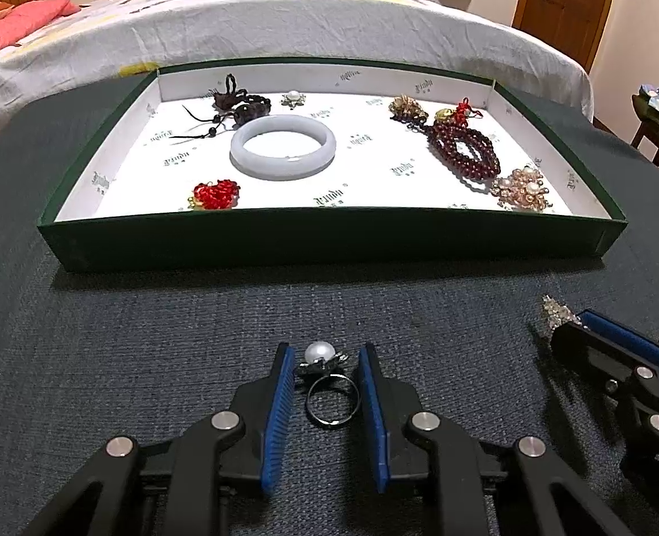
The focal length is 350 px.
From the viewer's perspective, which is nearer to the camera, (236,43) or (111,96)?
(111,96)

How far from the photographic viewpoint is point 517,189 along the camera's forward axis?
0.652 ft

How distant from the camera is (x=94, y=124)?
25.1cm

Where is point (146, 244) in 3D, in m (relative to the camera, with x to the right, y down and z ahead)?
(-0.078, -0.010, 0.135)

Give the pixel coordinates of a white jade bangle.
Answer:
(281, 148)

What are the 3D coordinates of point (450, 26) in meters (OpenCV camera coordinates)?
(0.192, -0.381, 0.432)

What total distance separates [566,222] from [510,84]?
49.7 centimetres

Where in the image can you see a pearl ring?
[324,380]

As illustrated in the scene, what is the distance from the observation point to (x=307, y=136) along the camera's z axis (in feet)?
0.769

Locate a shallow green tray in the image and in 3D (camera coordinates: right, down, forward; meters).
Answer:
(328, 244), at (0.000, -0.010, 0.147)

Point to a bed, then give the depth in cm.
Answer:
(272,22), 41.3 cm

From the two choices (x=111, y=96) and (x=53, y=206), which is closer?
(x=53, y=206)

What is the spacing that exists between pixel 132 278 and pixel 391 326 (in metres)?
0.121

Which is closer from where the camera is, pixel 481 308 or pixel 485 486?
pixel 485 486

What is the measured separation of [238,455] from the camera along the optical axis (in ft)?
0.224

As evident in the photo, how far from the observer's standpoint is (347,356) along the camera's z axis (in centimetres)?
13.0

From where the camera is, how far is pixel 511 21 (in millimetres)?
1537

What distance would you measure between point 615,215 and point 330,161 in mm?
193

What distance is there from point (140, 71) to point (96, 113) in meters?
0.214

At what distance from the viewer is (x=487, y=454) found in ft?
0.227

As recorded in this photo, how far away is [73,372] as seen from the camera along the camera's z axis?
0.372 feet
